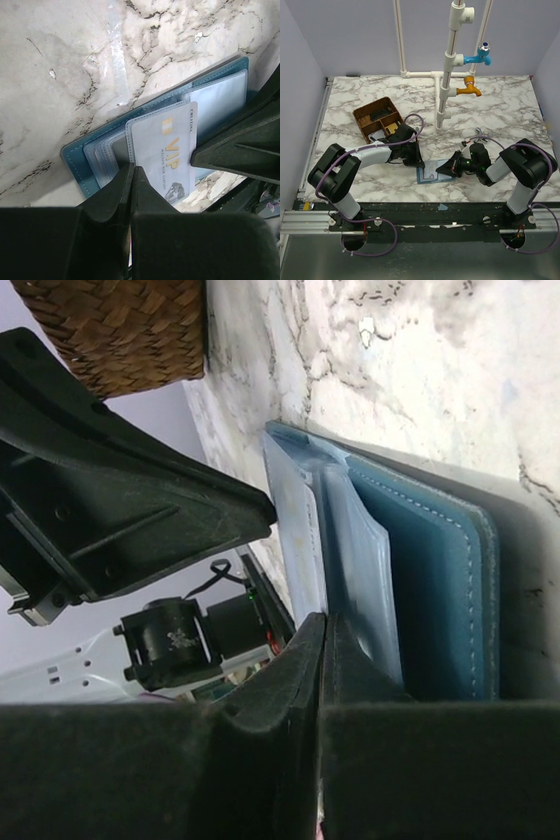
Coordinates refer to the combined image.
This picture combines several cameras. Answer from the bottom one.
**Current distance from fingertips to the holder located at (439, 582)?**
66 mm

